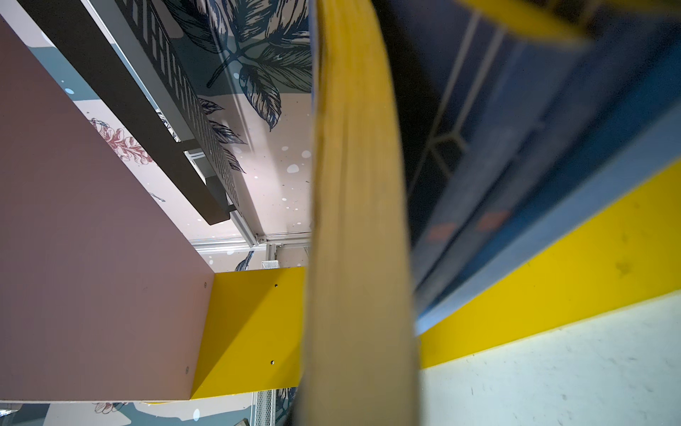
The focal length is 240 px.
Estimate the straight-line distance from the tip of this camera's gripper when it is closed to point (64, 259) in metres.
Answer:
0.252

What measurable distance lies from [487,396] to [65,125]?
489 millimetres

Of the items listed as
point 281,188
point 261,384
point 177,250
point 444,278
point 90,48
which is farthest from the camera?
point 281,188

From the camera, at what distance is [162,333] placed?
319 millimetres

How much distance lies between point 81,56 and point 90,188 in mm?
105

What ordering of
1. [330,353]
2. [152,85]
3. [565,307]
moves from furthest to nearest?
[152,85] > [565,307] > [330,353]

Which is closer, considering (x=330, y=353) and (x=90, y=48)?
(x=330, y=353)

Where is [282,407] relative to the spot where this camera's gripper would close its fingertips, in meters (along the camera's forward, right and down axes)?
(0.584, -0.160, 0.475)

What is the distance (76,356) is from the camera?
0.206 metres

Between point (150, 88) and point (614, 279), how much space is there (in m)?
0.390

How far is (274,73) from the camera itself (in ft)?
1.328

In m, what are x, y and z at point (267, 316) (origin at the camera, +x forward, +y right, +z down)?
(0.455, -0.137, 0.191)

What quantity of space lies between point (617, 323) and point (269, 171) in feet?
1.962

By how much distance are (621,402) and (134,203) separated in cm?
45.3

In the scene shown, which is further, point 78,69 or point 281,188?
point 281,188

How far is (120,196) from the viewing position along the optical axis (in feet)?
0.849

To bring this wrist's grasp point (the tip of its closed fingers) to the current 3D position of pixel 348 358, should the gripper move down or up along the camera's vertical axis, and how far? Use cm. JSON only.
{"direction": "up", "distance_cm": 2.3}

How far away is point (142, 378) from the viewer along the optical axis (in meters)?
0.281

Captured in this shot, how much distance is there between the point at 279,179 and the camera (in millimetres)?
635

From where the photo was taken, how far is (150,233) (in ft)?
1.004

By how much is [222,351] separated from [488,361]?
40.9 cm

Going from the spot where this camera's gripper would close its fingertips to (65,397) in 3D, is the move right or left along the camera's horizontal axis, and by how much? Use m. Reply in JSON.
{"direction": "left", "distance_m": 0.223}

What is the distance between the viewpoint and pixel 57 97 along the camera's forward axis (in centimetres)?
19.8

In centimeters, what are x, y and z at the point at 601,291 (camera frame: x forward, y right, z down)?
(14.9, 16.3, 4.8)

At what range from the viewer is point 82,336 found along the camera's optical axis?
0.212 m

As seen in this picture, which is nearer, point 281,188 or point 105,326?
point 105,326

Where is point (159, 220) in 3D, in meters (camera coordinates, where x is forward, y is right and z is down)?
(0.323, -0.244, 0.014)
